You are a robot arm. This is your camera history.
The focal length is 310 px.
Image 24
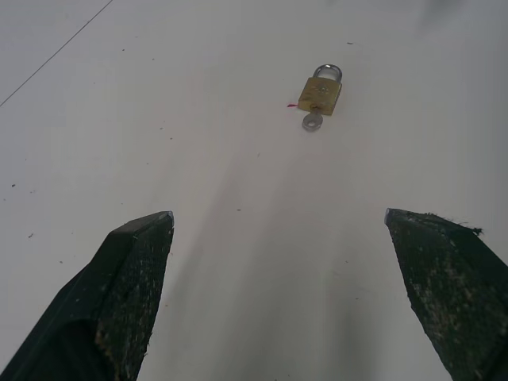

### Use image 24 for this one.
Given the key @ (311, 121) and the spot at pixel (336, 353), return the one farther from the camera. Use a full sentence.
Comparing the spot at pixel (336, 353) and the key @ (311, 121), the more distant object is the key @ (311, 121).

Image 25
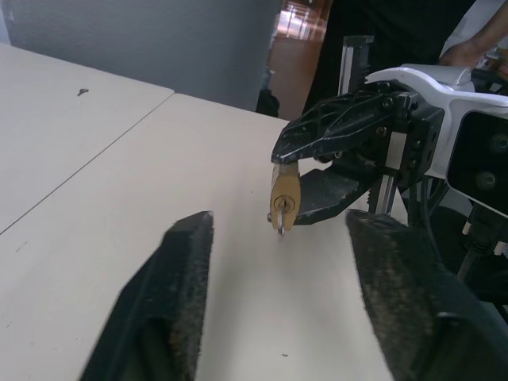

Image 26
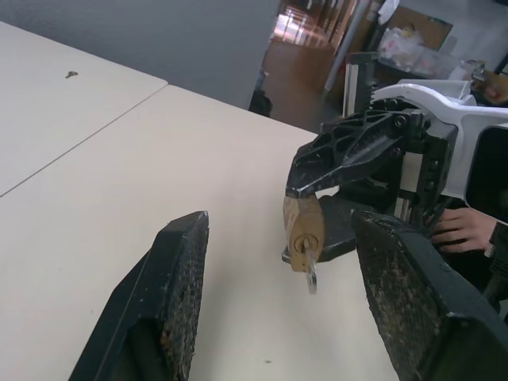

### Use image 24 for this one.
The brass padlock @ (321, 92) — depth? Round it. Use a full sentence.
The camera sees the brass padlock @ (321, 92) at a depth of 8 in.

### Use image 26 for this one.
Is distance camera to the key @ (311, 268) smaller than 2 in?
Nope.

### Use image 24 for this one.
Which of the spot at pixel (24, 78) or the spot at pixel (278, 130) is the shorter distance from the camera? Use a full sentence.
Out of the spot at pixel (24, 78) and the spot at pixel (278, 130), closest to the camera is the spot at pixel (278, 130).

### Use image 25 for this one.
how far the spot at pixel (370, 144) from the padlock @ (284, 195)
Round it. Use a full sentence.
The 3D distance between the spot at pixel (370, 144) and the padlock @ (284, 195) comes to 3 in.

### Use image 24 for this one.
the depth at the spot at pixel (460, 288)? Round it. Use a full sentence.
Looking through the camera, the spot at pixel (460, 288) is about 3 in away.

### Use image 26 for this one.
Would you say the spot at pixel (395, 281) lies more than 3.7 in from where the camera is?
Nope.

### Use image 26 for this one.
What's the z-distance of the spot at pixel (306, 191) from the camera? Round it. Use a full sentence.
The scene depth at the spot at pixel (306, 191) is 4 in.

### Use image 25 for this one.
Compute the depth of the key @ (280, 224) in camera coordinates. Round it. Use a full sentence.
The camera sees the key @ (280, 224) at a depth of 5 in.

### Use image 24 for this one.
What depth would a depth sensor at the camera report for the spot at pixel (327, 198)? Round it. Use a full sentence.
The photo places the spot at pixel (327, 198) at a depth of 7 in.

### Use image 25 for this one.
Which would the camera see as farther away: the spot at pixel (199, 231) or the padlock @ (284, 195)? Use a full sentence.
Between the spot at pixel (199, 231) and the padlock @ (284, 195), the more distant from the lens is the padlock @ (284, 195).

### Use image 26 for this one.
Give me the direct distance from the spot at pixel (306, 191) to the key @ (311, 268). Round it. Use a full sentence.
The spot at pixel (306, 191) and the key @ (311, 268) are 1 in apart.

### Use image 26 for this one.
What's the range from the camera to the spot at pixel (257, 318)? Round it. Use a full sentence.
As far as I can tell, the spot at pixel (257, 318) is 9 in from the camera.

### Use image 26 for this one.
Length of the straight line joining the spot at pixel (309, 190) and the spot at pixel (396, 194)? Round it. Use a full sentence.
The 3D distance between the spot at pixel (309, 190) and the spot at pixel (396, 194) comes to 3 in.

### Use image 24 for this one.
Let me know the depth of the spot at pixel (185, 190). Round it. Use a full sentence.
From where the picture was taken, the spot at pixel (185, 190) is about 8 in away.

